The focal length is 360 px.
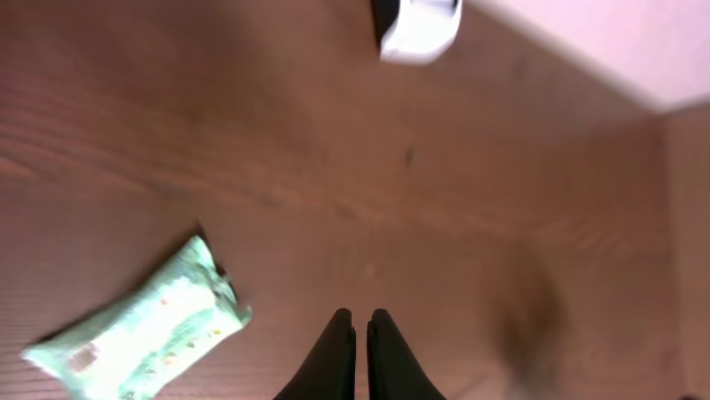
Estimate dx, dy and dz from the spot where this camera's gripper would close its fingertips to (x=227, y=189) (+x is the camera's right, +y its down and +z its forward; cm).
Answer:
(-11.4, -4.3, 22.4)

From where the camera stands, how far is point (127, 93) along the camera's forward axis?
28.5cm

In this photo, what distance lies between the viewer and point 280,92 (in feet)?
1.15

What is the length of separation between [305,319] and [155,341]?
0.13m

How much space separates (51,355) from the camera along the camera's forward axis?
25.0 centimetres

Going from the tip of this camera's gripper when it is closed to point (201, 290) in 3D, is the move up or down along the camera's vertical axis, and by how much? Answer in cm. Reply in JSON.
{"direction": "down", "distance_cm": 4.1}

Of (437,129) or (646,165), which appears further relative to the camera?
(646,165)

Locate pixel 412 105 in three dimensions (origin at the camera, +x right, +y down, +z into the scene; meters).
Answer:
(0.065, -0.114, 0.433)

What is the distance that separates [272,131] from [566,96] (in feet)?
1.71

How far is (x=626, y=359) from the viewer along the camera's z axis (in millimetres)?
644

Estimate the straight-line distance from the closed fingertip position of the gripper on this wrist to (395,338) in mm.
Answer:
23

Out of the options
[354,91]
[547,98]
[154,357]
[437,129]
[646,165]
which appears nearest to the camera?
[154,357]

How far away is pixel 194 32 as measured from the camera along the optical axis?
314 millimetres

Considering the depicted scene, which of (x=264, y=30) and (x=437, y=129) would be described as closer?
(x=264, y=30)

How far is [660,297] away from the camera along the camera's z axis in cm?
73.3

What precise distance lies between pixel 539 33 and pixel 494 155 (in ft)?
0.81

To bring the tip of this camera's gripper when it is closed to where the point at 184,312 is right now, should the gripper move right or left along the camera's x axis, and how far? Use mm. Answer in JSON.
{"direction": "left", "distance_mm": 140}

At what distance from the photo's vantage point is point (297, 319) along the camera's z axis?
34.2 centimetres

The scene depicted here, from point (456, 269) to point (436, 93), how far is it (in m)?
0.22

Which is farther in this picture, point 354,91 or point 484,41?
point 484,41

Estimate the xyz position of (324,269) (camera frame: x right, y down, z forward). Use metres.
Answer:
(-0.033, 0.069, 0.360)

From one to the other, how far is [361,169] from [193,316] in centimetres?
21.2

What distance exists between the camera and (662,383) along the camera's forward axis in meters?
0.71

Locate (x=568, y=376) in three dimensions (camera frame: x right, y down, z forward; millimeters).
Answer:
(326, 271, 551)

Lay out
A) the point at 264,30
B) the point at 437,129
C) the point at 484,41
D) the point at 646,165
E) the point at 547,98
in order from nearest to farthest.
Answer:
the point at 264,30, the point at 437,129, the point at 484,41, the point at 547,98, the point at 646,165

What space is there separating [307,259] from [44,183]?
0.696ft

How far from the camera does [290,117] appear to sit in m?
0.35
